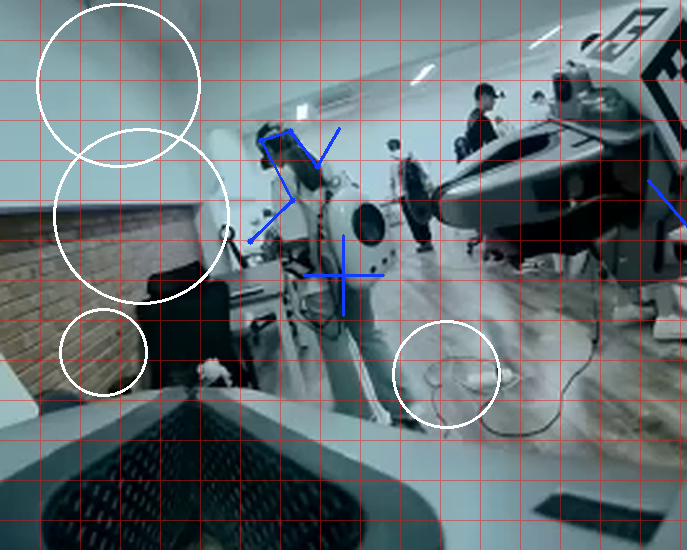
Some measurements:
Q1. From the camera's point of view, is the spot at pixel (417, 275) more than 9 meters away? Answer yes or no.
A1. no

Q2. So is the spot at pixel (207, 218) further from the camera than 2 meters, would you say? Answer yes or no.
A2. yes

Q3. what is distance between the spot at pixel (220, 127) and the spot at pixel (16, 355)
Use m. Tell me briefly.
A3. I get 2.90 meters.

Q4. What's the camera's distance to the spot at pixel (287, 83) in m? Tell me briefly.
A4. Close to 3.36 meters.

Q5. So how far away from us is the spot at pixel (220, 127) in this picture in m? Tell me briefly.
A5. Estimated at 3.33 meters.

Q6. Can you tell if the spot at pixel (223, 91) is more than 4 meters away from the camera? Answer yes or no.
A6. no

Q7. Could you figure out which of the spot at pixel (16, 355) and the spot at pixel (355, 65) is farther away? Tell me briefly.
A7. The spot at pixel (355, 65), I'd say.

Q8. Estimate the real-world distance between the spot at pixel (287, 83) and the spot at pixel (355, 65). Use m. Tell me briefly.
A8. Looks like 0.66 meters.

